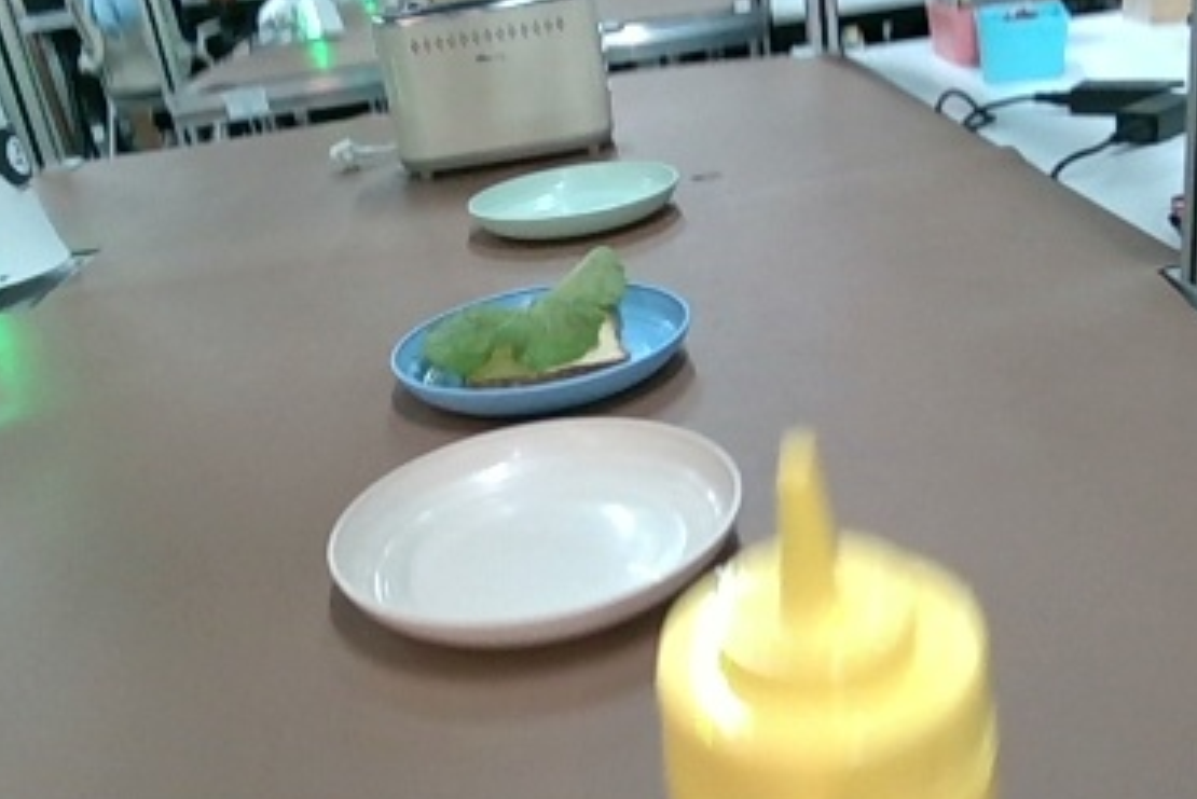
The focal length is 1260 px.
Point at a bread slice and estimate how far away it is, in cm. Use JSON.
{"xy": [503, 373], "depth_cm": 78.1}
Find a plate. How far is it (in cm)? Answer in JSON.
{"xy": [525, 535], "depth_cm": 61.5}
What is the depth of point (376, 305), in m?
1.01
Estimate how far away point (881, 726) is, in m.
0.21
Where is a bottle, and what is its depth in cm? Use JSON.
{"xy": [826, 713], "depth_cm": 21.0}
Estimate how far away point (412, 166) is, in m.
1.41
